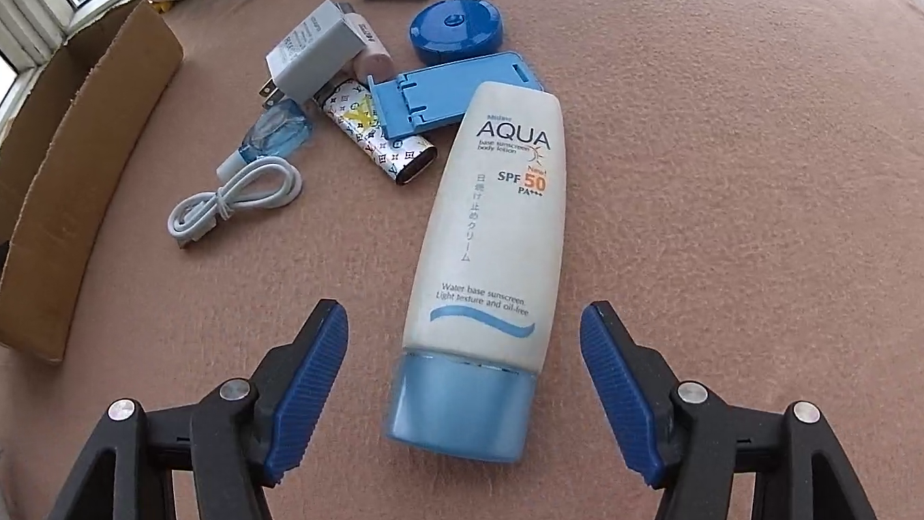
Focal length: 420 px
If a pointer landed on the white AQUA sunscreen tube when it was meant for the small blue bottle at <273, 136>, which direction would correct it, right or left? left
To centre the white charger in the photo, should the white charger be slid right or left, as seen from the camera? right
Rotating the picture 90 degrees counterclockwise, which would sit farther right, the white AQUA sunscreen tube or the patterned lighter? the white AQUA sunscreen tube
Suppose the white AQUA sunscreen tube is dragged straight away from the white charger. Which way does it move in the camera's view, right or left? right
